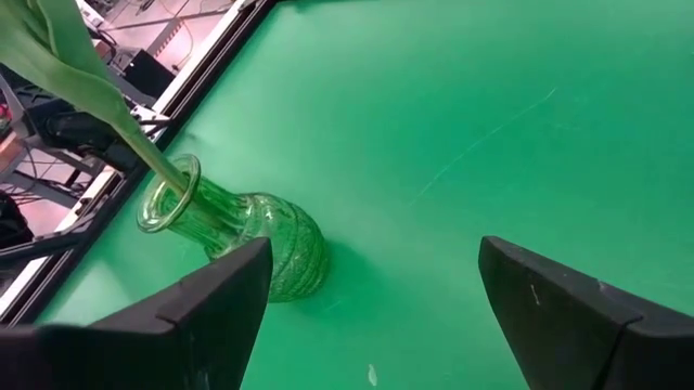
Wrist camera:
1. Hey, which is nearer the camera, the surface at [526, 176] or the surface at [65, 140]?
the surface at [526, 176]
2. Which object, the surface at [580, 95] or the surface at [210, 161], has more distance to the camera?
the surface at [210, 161]
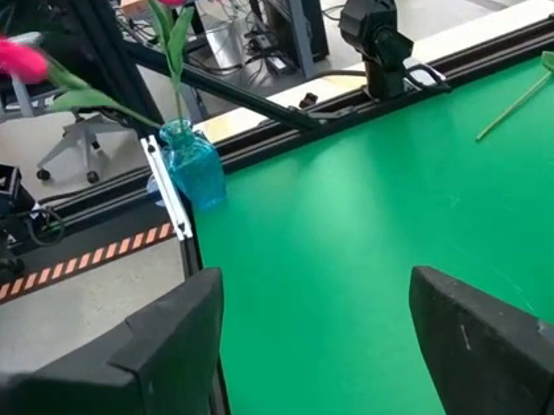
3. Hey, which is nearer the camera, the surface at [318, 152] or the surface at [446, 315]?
the surface at [446, 315]
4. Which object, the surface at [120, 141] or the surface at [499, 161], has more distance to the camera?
the surface at [120, 141]
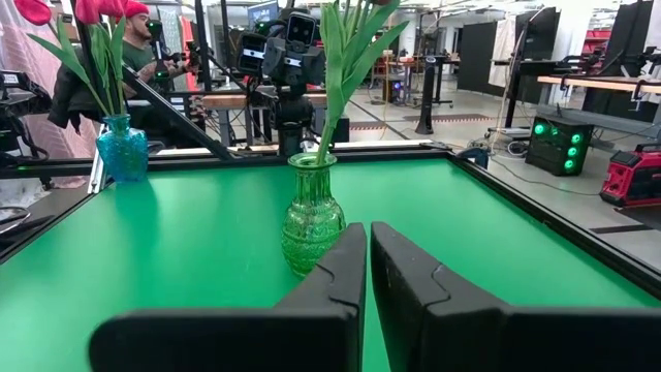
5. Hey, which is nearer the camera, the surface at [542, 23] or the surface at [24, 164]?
the surface at [24, 164]
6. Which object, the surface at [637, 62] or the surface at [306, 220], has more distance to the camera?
the surface at [637, 62]
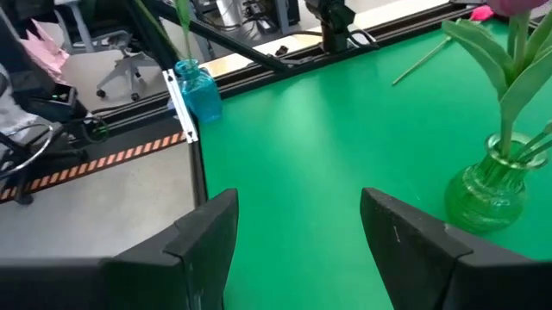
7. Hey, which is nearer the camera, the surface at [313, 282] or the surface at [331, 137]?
the surface at [313, 282]
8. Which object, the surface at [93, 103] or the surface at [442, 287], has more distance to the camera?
the surface at [93, 103]
